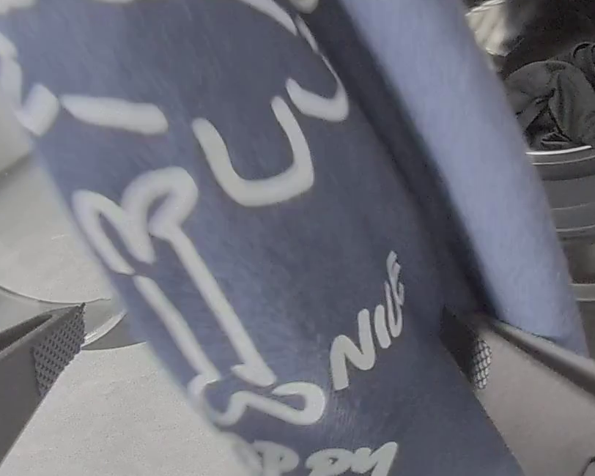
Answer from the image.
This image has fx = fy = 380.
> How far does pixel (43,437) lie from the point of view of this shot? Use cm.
68.9cm
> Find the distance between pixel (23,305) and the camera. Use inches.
14.9in
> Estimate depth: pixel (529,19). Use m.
0.383m
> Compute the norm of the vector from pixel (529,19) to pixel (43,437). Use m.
1.109m
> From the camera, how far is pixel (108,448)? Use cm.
62.7cm
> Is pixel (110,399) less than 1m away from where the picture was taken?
yep
